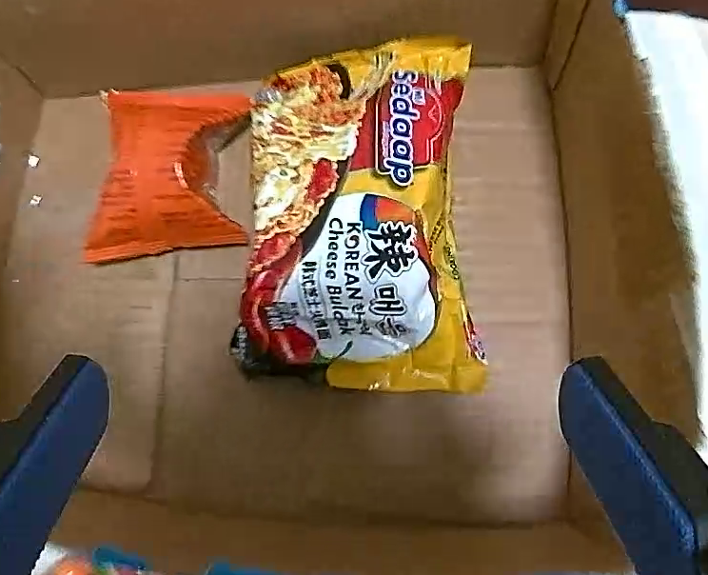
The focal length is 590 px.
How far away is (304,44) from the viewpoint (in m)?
0.298

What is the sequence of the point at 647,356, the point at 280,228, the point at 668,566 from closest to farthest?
the point at 668,566
the point at 647,356
the point at 280,228

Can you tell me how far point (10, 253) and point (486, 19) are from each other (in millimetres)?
324

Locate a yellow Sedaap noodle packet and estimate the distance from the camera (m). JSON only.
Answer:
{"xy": [366, 219], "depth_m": 0.256}

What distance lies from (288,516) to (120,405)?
0.110m

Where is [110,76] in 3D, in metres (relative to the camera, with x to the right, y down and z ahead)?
(-0.154, -0.129, 0.328)

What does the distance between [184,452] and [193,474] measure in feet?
0.042

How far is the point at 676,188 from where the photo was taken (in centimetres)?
17.8

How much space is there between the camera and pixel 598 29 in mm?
216

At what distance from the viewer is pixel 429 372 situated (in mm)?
267

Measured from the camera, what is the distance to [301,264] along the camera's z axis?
0.868ft

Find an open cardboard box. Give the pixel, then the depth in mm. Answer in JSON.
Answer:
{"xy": [612, 140], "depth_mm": 220}

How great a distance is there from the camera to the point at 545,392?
0.276 m

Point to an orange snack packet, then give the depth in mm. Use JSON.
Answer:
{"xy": [155, 188], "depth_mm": 294}

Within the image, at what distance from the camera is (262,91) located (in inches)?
12.07

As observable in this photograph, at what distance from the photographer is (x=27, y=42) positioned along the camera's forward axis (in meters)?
0.290

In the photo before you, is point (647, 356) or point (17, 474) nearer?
point (17, 474)

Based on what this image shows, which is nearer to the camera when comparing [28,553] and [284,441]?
[28,553]

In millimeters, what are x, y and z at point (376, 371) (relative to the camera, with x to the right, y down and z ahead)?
(10, 39, 270)

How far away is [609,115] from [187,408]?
248mm
